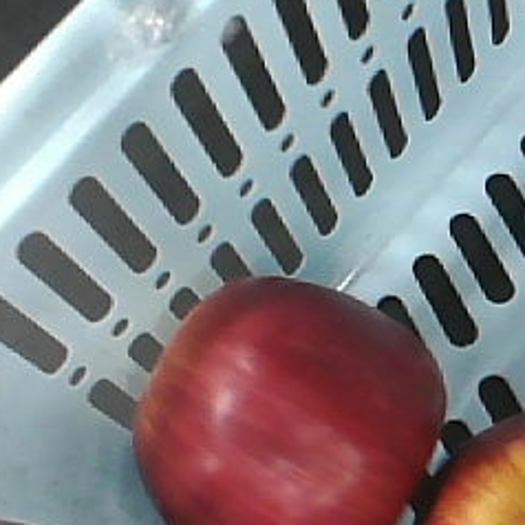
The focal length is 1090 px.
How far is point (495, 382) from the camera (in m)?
0.339
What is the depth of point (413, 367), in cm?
27.9
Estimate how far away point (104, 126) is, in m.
0.232
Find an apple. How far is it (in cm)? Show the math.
Pixel: (287, 415)
Edges: (158, 366), (406, 499)
Size in pixels = sqrt((406 - 158)^2 + (499 - 366)^2) = 281 px
True size ≈ 7.1 cm
Distance = focal length * true size / size in pixels = 1090 * 7.1 / 281 = 27.5 cm
